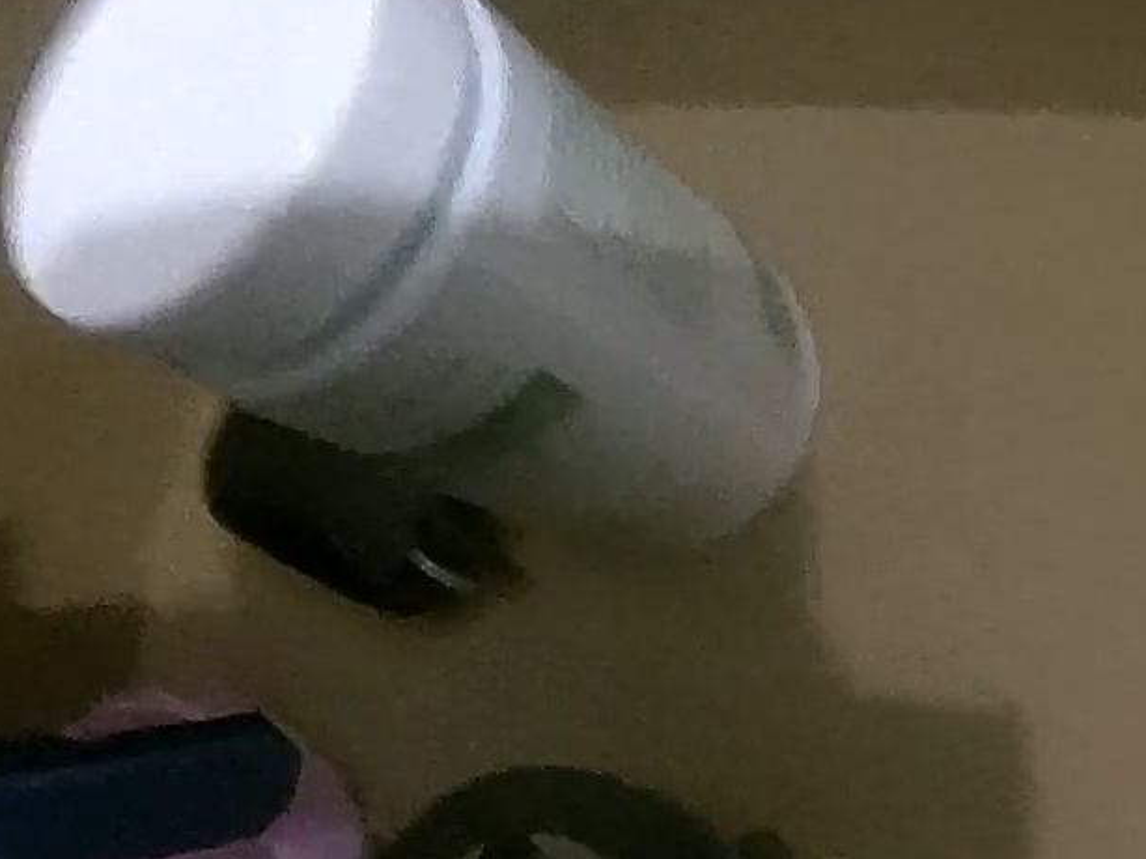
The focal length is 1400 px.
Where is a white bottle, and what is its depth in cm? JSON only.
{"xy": [404, 234], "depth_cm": 12.0}
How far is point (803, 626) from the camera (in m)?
0.192
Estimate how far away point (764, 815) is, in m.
0.188
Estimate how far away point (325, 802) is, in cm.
21.1
